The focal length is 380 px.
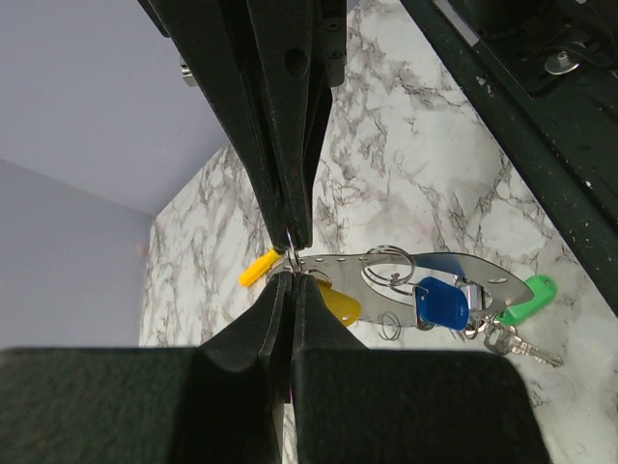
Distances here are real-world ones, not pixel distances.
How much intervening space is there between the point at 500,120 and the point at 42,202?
2.712 ft

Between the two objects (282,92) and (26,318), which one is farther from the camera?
(26,318)

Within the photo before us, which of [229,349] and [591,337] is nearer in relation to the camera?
[229,349]

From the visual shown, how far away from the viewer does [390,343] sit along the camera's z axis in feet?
1.154

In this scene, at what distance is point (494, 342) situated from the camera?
0.288 metres

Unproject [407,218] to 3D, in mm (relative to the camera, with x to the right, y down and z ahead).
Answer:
(96, -18, 385)

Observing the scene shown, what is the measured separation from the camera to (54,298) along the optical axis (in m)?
0.679

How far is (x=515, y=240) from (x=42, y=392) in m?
0.330

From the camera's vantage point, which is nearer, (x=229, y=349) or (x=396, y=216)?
(x=229, y=349)

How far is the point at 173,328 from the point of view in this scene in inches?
25.83

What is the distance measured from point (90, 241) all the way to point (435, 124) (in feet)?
2.379

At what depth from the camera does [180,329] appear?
638 mm

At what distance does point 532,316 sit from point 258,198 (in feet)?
0.764

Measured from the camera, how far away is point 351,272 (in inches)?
6.56

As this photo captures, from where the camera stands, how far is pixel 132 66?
64.7 centimetres

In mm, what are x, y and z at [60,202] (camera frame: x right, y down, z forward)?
(-527, -71, 784)

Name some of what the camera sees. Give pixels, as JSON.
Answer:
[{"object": "ring", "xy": [295, 261]}]

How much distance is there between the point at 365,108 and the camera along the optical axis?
49.1 cm
